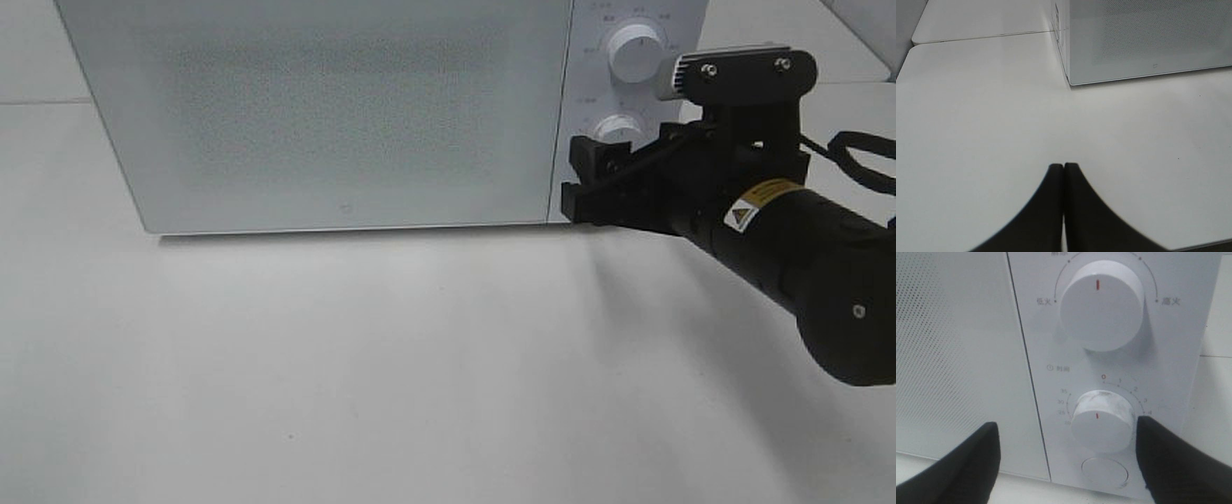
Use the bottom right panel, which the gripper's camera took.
Q: Can you tell how far the round button seen at (1106, 473) is from the camera? No need to be exact.
A: About 20 cm from the camera.
Q: For the round button seen at (1106, 473), give the up-or-down offset from the gripper's boresight in the wrist image. No need to be exact.
A: Should be 6 cm down.
Q: If the gripper were to line up with the round button seen at (1106, 473), would it shift left or right?
A: Looks like right.
